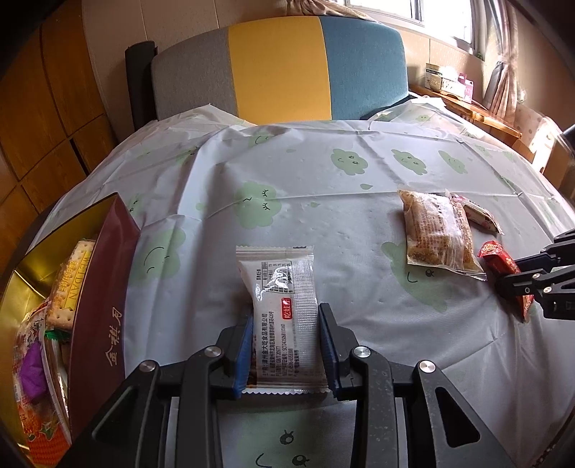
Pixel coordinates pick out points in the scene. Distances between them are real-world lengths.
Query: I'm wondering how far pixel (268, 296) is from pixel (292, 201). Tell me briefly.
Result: The 3D distance between pixel (292, 201) and pixel (268, 296) comes to 10.7 cm.
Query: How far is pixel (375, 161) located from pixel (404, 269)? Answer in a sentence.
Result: In the real scene, pixel (375, 161) and pixel (404, 269) are separated by 16.6 cm, point to point.
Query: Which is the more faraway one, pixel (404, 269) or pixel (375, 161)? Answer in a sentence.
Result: Measured from the camera, the farther of pixel (404, 269) and pixel (375, 161) is pixel (375, 161).
